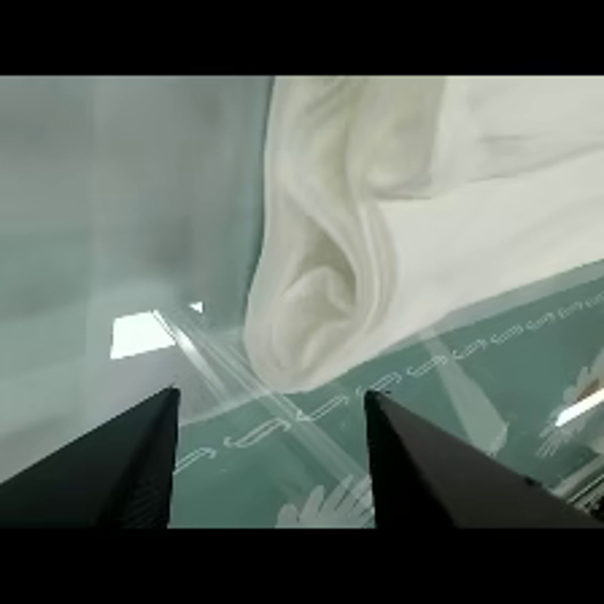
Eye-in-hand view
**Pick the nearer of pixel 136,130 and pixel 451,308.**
pixel 136,130

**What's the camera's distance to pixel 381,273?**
~9.8 inches

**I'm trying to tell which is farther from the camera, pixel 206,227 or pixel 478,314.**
pixel 478,314

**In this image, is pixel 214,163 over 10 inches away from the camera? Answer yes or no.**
no

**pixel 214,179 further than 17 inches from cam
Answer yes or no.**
no

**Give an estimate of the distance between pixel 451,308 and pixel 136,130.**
~7.5 inches

